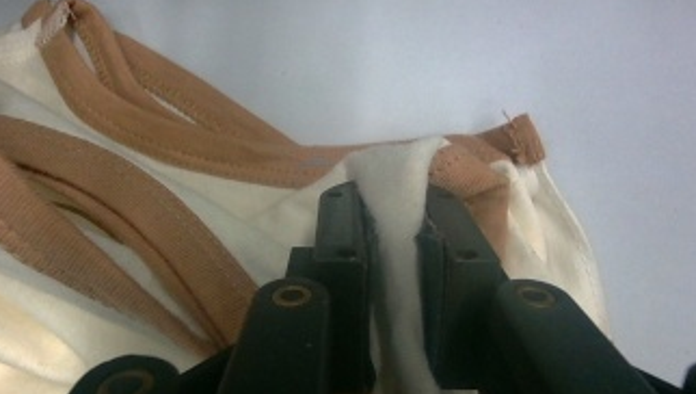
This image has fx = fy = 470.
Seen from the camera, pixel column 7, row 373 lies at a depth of 11.0 centimeters.
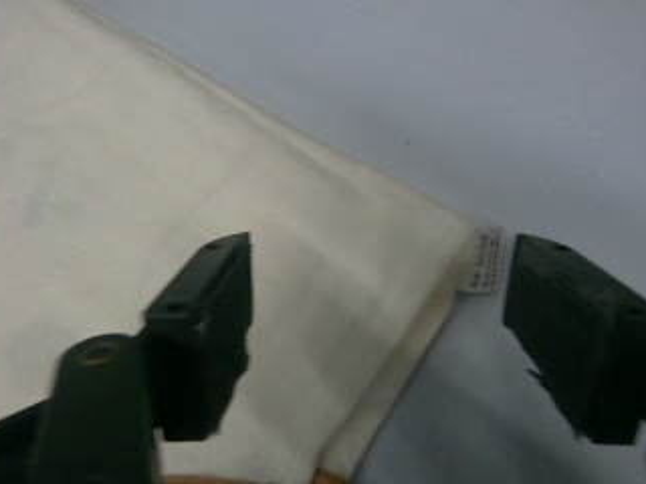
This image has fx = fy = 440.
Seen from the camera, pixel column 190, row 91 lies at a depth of 16.6 centimeters.
